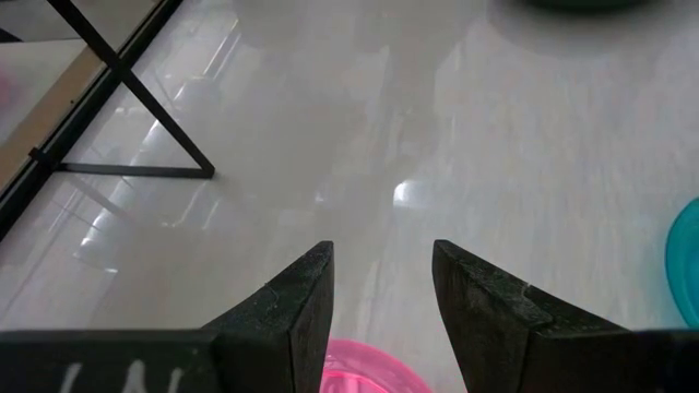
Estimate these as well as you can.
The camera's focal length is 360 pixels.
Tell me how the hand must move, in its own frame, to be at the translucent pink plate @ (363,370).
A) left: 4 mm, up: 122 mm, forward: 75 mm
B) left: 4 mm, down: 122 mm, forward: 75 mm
B

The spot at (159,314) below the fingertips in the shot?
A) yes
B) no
A

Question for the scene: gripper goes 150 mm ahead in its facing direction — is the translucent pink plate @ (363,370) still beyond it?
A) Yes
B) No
B

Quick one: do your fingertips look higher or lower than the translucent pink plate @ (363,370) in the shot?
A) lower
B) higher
B

